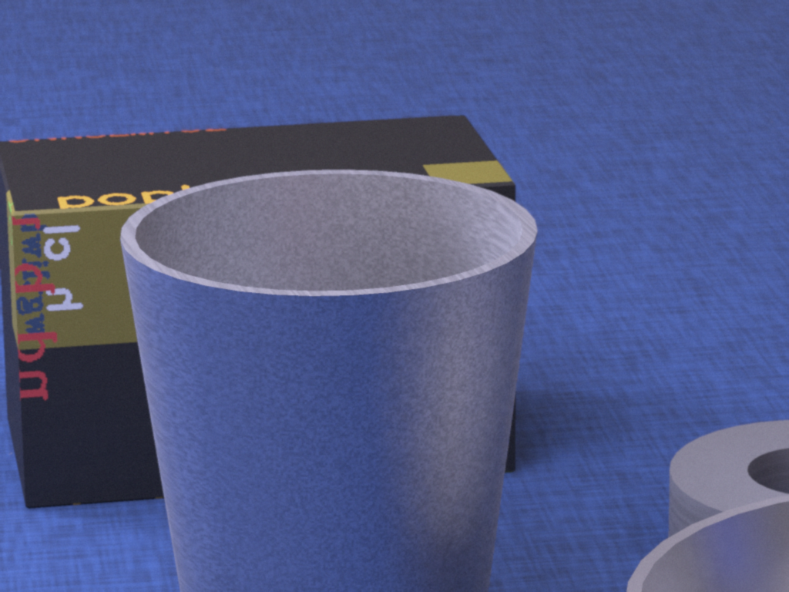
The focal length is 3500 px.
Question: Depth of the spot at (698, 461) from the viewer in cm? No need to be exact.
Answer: 82 cm

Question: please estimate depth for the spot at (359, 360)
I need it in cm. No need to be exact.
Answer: 69 cm

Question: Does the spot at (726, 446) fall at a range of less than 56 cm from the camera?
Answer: No

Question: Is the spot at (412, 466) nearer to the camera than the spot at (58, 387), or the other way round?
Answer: The spot at (412, 466)

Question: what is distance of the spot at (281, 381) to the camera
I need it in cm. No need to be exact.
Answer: 69 cm

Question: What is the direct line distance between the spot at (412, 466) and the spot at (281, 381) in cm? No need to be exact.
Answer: 3 cm

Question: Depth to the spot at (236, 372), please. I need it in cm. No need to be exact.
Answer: 69 cm

